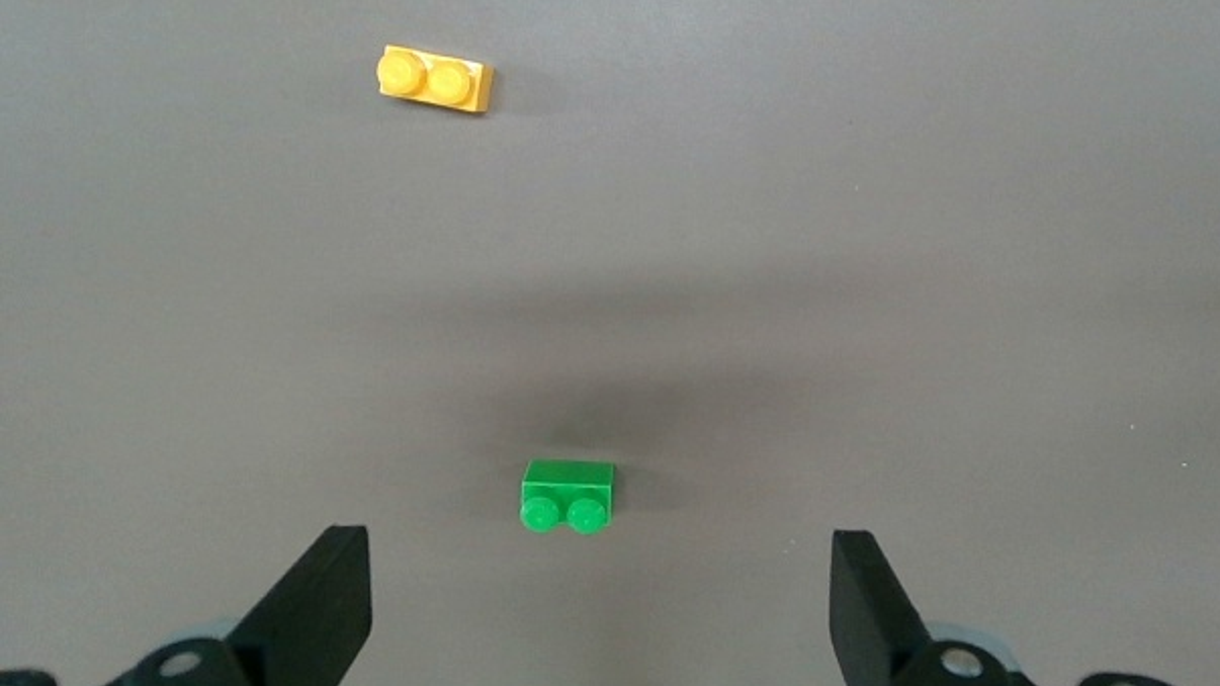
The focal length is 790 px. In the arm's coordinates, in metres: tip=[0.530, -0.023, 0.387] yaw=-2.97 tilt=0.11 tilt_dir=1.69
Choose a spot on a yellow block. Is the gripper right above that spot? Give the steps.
Yellow block: pixel (415, 75)
Where the gripper would land: (642, 227)
Gap right in the picture ~ -0.136 m
Gap up in the picture ~ 0.107 m
Picture right, in the arm's axes = (cos(yaw), sin(yaw)) = (cos(-2.97), sin(-2.97)) = (-0.985, -0.171)
Picture up, in the arm's axes = (-sin(yaw), cos(yaw)) = (0.171, -0.985)
Move = gap right * picture right + gap up * picture up = -0.136 * (-0.985, -0.171) + 0.107 * (0.171, -0.985) = (0.152, -0.082) m
Goal = tip + move = (0.530, -0.023) + (0.152, -0.082) = (0.682, -0.105) m
Length of the move = sqrt(0.152**2 + (-0.082)**2) = 0.173 m
Lined up (within 0.02 m)? 0.173 >= 0.02, so no
